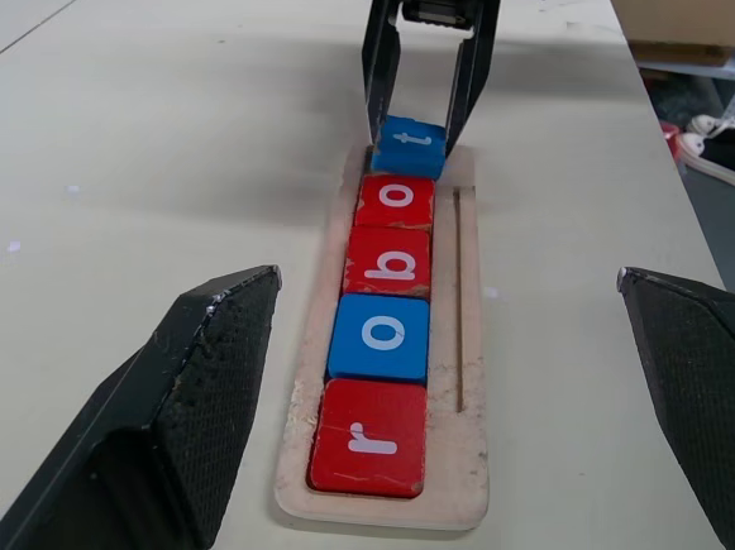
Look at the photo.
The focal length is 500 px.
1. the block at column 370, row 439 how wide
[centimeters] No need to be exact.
3 cm.
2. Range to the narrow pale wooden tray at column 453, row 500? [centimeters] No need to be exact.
13 cm.
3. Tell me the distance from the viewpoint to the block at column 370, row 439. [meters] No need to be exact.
0.14 m.
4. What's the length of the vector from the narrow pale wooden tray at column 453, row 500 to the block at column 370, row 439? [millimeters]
28 mm.
